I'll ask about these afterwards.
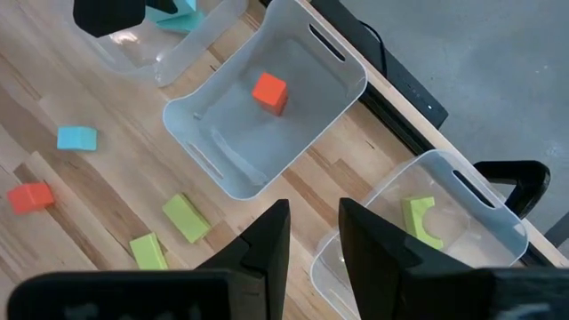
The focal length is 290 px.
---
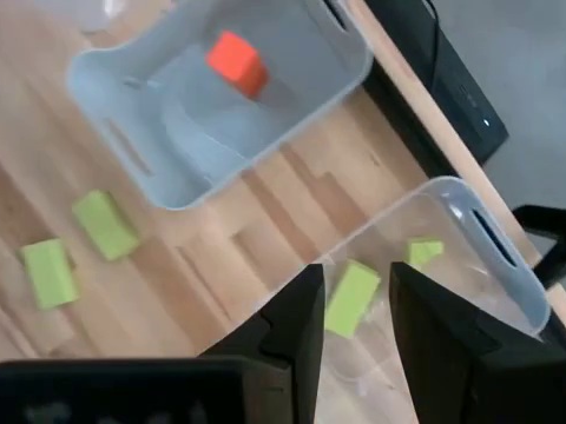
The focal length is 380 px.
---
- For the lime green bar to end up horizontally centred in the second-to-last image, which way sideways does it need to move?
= left
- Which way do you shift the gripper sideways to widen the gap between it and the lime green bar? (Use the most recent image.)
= right
